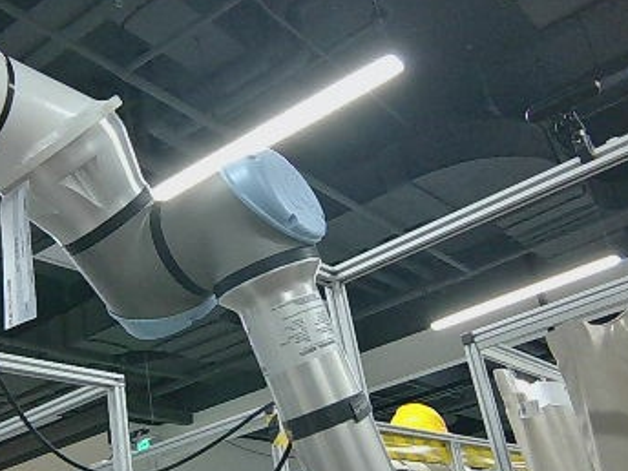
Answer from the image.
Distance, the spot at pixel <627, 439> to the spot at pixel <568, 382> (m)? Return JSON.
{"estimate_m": 0.17}
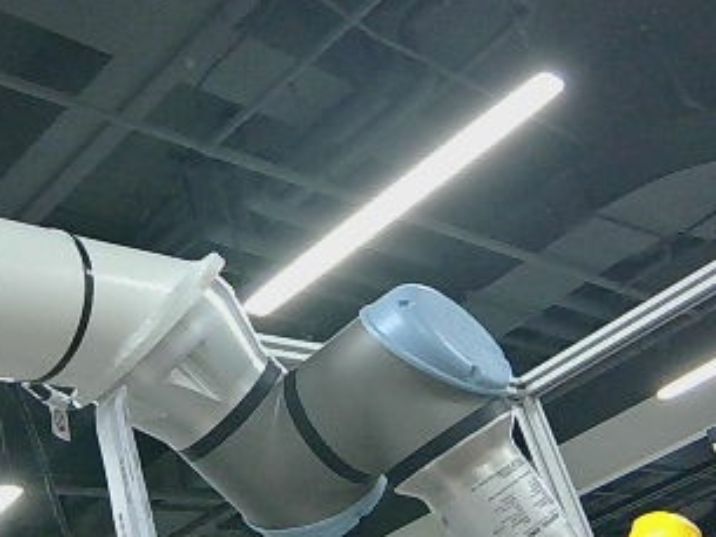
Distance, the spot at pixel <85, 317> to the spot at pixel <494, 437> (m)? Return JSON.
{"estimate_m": 0.32}
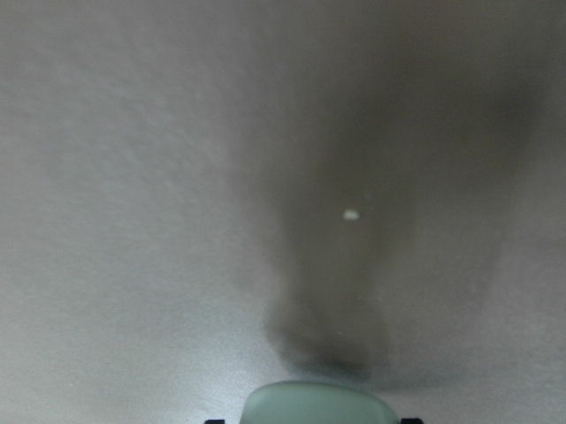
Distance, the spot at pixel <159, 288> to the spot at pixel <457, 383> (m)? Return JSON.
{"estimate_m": 0.11}
